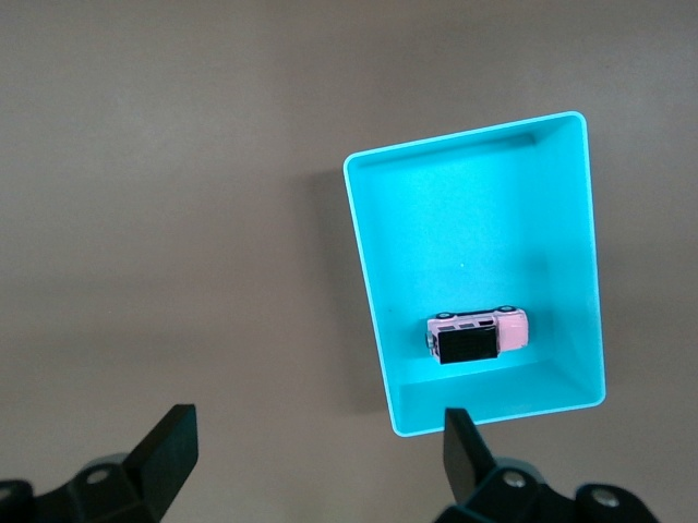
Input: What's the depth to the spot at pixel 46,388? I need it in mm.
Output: around 585 millimetres
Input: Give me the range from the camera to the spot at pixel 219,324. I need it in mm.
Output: around 561 millimetres
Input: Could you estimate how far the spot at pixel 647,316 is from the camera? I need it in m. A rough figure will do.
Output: around 0.54 metres
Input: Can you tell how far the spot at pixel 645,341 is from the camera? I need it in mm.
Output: around 549 millimetres
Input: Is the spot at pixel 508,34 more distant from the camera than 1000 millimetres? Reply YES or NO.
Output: NO
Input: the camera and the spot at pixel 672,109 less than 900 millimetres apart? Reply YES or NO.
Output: YES
